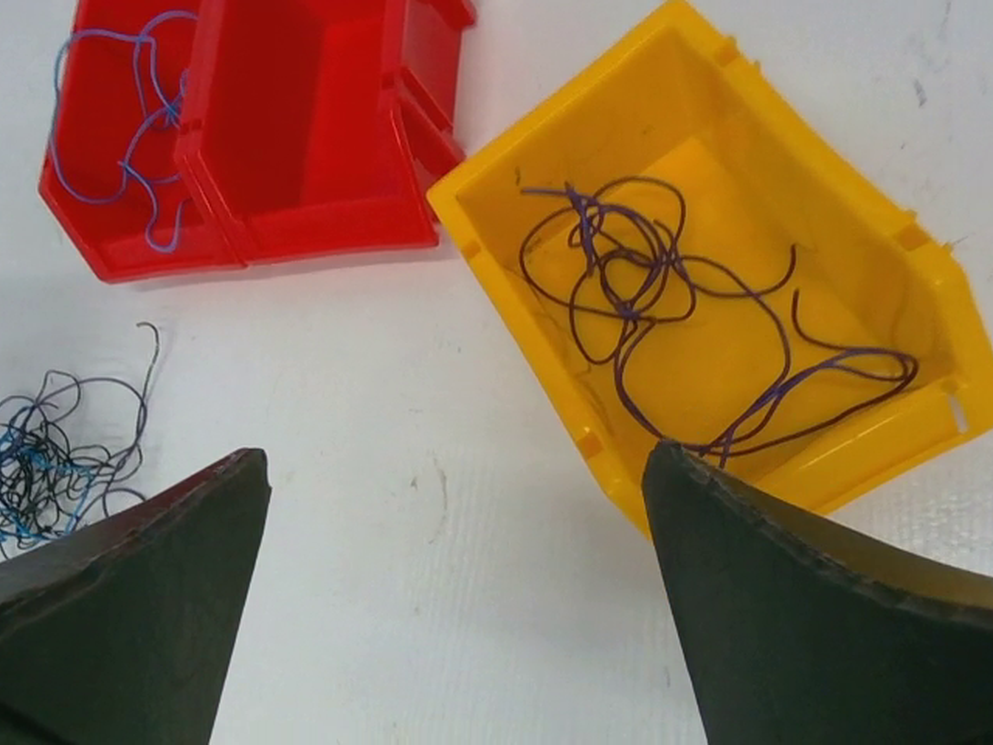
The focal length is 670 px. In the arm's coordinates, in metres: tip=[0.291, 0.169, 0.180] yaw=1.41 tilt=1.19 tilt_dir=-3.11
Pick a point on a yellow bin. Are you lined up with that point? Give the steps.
Yellow bin: pixel (672, 115)
Spot straight below the gripper: (622, 507)
Offset right in the picture ~ 0.040 m
Offset up in the picture ~ 0.162 m
Picture right, in the arm's axes = (cos(yaw), sin(yaw)) = (cos(1.41), sin(1.41)) = (0.160, 0.987)
Picture up, in the arm's axes = (-sin(yaw), cos(yaw)) = (-0.987, 0.160)
Move = offset right * picture right + offset up * picture up = 0.040 * (0.160, 0.987) + 0.162 * (-0.987, 0.160) = (-0.153, 0.065) m
Target = tip + move = (0.291, 0.169) + (-0.153, 0.065) = (0.138, 0.234) m
Length of the move = sqrt((-0.153)**2 + 0.065**2) = 0.166 m
Lined up (within 0.02 m)? 0.166 >= 0.02, so no
